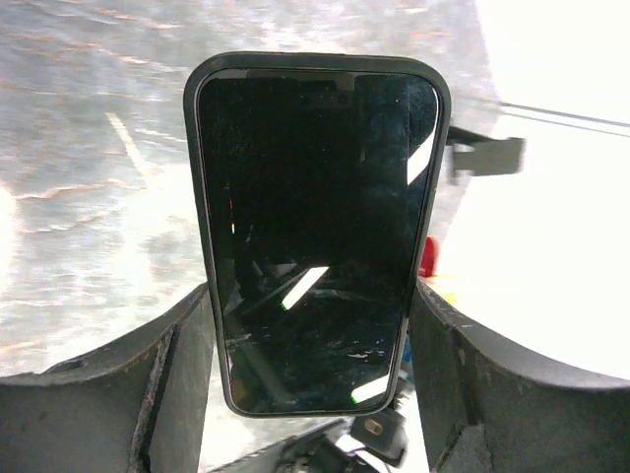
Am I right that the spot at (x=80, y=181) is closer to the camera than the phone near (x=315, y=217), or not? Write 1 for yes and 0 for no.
0
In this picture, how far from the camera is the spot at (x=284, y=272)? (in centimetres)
The depth is 13.4cm.
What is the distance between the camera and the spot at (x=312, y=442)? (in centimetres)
63.8cm from the camera.
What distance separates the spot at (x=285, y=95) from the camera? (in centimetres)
The camera is 10.7cm from the spot at (x=285, y=95).
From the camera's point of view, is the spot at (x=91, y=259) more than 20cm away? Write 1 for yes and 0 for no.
1
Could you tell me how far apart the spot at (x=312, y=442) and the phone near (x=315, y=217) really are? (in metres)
They're about 0.620m apart.
